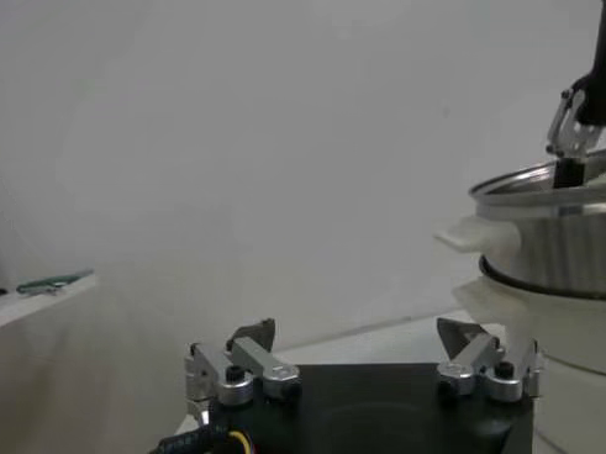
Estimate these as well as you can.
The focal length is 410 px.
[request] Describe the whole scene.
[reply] A robot gripper with two grey-and-black jaws reaches in from the bottom of the view, facing a plain, pale wall. On the right is a stacked pot or steamer with a metal section and white handles, with part of another metal-and-black device above it. On the left, a green object lies on a white ledge.
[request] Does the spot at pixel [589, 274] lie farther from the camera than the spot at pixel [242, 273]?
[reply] No
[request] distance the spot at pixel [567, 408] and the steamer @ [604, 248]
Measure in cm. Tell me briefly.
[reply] Around 13.1 cm.
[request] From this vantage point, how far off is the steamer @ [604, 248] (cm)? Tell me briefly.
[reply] Maybe 22.7 cm.
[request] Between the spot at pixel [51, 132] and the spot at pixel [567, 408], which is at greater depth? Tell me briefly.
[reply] The spot at pixel [51, 132] is the more distant one.
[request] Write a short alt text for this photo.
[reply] Robot gripper beside a metal-and-white pot
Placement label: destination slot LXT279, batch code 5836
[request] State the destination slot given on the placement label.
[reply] The destination slot is LXT279.
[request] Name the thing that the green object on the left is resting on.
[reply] A white ledge or shelf
